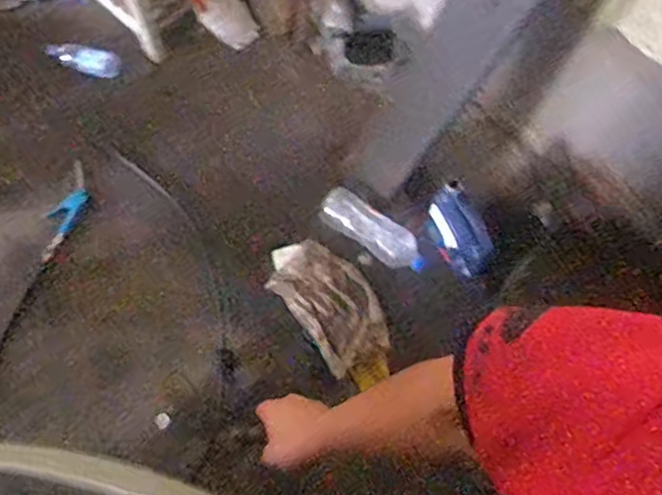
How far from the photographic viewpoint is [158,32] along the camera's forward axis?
6.069 ft

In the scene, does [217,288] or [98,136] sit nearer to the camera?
[217,288]

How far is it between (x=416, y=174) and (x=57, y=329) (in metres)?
1.013

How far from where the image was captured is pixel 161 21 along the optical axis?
6.002 feet

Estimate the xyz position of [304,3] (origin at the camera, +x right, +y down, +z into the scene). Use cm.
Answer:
(-7.6, -69.0, 183.8)

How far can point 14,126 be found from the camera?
6.454 feet

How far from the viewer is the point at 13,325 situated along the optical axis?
1.704m

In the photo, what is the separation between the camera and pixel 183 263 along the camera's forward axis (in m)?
1.696

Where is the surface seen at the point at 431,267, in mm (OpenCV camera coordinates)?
(260, 51, 1679)

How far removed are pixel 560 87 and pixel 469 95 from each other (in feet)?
0.784

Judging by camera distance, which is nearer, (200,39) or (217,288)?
(217,288)

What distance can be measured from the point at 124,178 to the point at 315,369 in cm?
79.9

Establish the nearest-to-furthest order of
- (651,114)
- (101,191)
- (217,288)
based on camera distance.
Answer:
(651,114) < (217,288) < (101,191)

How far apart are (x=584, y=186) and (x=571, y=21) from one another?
0.467m

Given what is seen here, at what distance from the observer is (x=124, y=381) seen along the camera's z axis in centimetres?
159.0

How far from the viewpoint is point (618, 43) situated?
139.1cm

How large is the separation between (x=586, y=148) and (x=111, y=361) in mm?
1305

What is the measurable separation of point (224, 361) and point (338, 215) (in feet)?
1.543

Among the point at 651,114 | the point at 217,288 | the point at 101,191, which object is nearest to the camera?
the point at 651,114

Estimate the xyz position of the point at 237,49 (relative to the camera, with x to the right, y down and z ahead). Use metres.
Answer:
(-0.271, -0.576, 1.883)

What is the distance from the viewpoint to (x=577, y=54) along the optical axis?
1473mm

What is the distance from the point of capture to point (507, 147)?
5.747ft

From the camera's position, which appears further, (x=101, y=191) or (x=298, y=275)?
(x=101, y=191)
